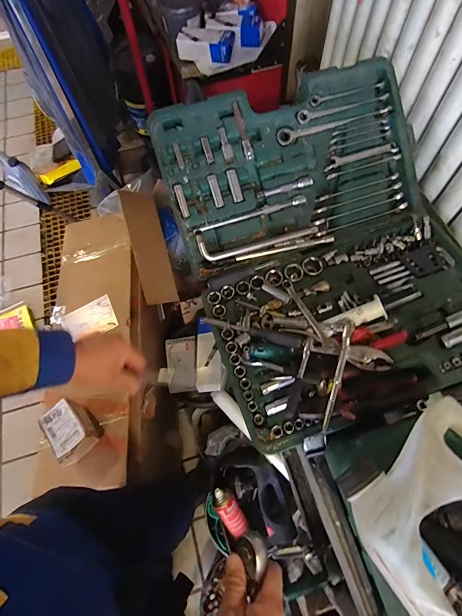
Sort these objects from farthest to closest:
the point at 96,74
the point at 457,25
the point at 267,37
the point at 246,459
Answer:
the point at 96,74
the point at 267,37
the point at 246,459
the point at 457,25

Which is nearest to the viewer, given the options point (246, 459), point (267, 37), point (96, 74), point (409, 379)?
point (409, 379)

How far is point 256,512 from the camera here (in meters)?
1.02

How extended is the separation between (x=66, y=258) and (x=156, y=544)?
934 millimetres

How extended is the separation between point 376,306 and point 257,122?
438 mm

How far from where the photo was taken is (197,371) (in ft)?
3.64

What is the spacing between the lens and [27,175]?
1.96m

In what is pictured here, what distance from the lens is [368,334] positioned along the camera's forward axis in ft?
2.00

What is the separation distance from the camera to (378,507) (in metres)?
0.35

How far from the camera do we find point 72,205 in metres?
2.08

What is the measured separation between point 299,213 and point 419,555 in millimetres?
604

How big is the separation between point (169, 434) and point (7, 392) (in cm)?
105.8

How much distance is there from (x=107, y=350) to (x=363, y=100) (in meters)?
0.74

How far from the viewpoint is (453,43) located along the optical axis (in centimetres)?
68.0

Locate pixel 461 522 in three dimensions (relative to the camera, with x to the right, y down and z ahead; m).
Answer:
(0.262, 0.243, 0.383)

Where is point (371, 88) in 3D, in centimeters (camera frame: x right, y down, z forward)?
(30.4, -47.6, 73.1)

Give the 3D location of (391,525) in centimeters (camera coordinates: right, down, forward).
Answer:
(16.0, 21.7, 33.5)

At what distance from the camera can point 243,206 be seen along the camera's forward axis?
0.70m

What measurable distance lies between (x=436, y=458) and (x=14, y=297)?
6.550 feet

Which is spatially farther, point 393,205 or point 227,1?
point 227,1

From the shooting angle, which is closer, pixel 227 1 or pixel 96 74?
pixel 227 1

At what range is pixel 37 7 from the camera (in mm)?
1086
